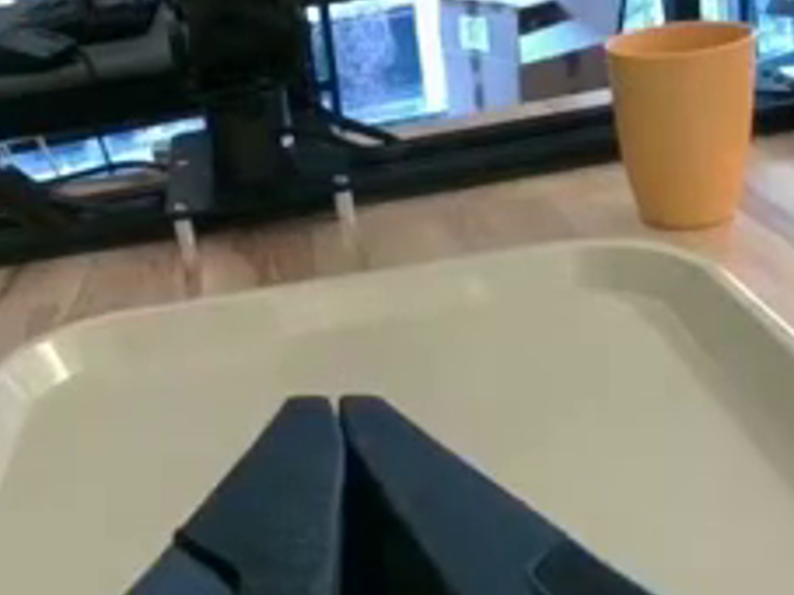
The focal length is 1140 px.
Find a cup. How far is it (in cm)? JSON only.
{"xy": [680, 64], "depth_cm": 62.2}
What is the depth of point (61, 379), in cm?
58.8
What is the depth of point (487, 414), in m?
0.486
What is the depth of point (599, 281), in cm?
57.9
